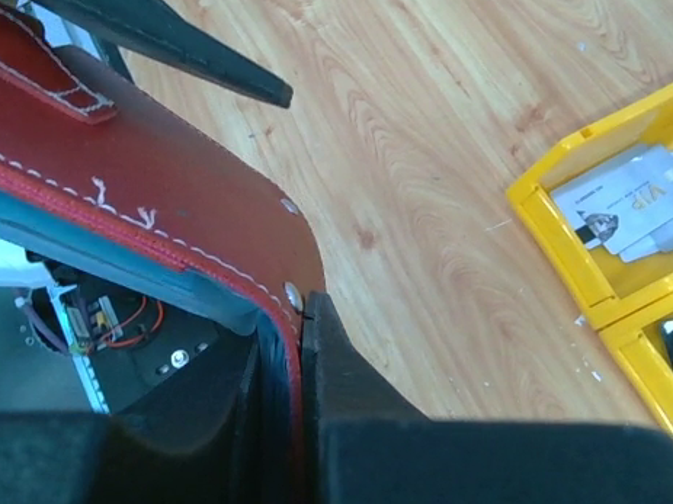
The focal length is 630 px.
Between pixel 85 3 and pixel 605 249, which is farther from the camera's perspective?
pixel 605 249

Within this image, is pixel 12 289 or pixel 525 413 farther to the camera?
pixel 12 289

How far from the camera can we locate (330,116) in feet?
1.765

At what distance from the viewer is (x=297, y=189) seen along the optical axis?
1.724ft

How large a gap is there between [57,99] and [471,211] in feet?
1.362

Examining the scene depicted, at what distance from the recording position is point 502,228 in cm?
49.8

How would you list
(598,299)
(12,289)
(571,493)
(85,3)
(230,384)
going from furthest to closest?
(12,289), (598,299), (85,3), (230,384), (571,493)

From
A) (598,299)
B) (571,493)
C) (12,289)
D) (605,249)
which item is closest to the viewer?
(571,493)

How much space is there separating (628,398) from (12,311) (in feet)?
1.623

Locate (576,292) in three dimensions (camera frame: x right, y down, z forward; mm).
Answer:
(169, 28, 448)

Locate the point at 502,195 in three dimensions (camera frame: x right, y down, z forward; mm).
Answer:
(132, -46, 504)

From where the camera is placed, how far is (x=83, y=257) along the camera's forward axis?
11.0cm

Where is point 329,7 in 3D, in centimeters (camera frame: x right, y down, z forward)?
(-0.7, -22.5, 56.5)

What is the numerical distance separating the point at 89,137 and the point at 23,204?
0.068 feet

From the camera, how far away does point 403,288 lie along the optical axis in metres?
0.495

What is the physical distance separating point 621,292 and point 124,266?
0.438 meters

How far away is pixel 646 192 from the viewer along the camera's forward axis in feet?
1.581

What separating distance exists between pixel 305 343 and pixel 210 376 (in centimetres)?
2.1

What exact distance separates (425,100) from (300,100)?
0.109m

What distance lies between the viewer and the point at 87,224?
0.331 feet

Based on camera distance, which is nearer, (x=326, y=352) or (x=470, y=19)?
(x=326, y=352)

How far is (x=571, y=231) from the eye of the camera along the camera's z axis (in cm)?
44.6

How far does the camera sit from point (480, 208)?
1.652 ft
